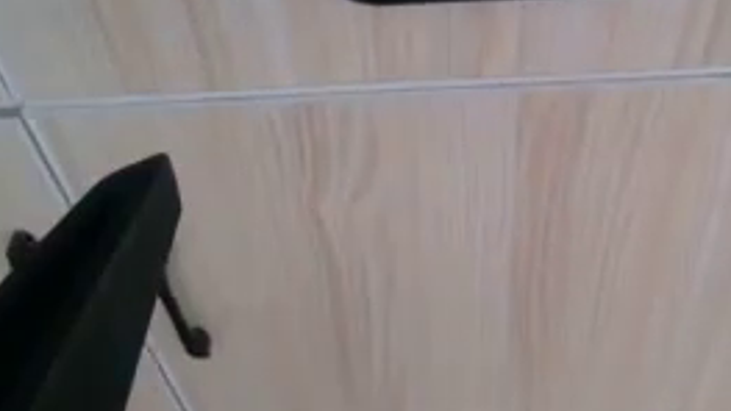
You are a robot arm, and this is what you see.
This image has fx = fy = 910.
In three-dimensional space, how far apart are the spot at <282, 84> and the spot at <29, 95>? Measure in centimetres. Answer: approximately 11.8 cm
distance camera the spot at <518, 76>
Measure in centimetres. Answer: approximately 44.0 cm
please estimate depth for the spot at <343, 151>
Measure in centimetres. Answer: approximately 48.0 cm
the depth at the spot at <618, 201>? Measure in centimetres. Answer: approximately 52.1 cm
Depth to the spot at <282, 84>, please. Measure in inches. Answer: approximately 17.4 in
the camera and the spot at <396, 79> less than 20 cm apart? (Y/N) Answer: N
